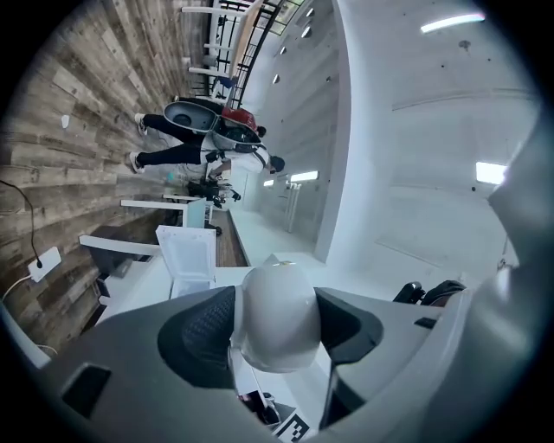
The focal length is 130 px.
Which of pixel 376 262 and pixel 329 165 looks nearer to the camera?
pixel 376 262

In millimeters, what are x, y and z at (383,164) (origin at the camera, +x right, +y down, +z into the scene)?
(1513, -812, 1460)

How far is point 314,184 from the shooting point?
2905 mm

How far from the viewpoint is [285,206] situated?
3.778 meters

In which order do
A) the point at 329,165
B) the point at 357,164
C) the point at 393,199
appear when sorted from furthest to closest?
1. the point at 329,165
2. the point at 393,199
3. the point at 357,164

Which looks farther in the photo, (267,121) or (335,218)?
(267,121)

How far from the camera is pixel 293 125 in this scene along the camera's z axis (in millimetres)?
3997

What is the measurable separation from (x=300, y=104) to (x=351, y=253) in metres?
4.997

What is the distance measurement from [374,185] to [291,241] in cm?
174.7

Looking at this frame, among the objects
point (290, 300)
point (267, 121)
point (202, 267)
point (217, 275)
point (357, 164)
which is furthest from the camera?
point (267, 121)

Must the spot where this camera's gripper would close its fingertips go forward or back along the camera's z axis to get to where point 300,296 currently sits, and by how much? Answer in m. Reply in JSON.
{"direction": "back", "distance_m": 0.035}

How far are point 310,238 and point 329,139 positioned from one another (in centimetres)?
236.1

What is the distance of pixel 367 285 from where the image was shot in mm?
1253

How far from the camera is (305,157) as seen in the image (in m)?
3.444

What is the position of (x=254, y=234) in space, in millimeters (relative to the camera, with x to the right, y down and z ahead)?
(-432, 263, 2609)

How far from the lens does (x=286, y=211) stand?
3470 mm

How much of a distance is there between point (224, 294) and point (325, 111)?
4.102 m

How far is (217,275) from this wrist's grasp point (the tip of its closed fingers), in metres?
1.153

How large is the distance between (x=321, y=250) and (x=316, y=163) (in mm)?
2450

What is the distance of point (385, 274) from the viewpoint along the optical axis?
1.416 m

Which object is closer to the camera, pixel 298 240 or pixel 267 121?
pixel 298 240

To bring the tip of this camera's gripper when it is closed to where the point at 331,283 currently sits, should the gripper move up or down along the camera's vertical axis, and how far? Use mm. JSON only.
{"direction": "down", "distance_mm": 603}

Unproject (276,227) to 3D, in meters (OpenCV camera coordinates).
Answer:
(0.008, 0.145, 3.613)

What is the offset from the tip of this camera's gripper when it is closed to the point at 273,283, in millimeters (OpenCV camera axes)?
(-10, -14, -31)

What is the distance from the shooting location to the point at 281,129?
15.454 ft

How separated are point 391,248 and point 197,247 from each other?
82.95 inches

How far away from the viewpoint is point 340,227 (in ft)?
4.300
